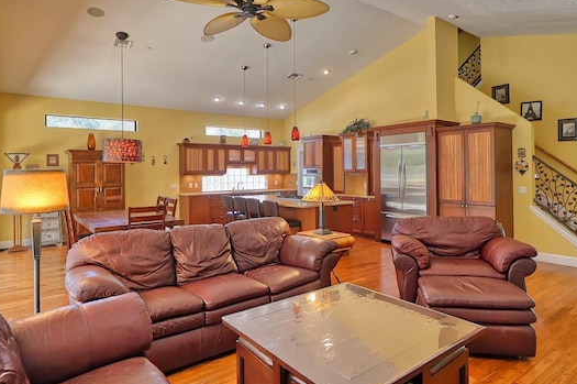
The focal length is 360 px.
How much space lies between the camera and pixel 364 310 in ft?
7.79

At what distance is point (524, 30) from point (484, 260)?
443 centimetres

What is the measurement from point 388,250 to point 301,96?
4568mm

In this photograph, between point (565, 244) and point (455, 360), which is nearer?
point (455, 360)

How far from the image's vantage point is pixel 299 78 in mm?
7993

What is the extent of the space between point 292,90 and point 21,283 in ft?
20.4

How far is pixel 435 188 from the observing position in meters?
6.08

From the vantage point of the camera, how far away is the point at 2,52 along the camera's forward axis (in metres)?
5.48

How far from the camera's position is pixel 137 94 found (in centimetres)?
767

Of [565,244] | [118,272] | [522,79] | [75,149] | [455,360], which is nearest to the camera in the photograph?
[455,360]

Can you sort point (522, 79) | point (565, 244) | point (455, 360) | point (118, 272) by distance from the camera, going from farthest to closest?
point (522, 79)
point (565, 244)
point (118, 272)
point (455, 360)

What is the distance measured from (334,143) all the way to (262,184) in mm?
2651

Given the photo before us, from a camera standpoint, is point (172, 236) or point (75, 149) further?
point (75, 149)

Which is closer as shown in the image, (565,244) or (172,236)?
(172,236)

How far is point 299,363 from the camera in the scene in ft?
5.74

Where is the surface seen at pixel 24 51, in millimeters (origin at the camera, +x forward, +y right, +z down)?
(5538, -3913, -2100)

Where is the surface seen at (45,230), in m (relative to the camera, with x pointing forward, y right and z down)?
(6.98, -4.46, 0.70)

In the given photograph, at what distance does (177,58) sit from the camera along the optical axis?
6.39 metres

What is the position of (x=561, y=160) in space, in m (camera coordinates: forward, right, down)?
(5.98, 4.66, -0.55)

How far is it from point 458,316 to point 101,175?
22.8 ft

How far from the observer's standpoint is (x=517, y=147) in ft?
18.5

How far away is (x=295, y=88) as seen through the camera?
27.8 feet

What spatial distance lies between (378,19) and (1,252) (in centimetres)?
769
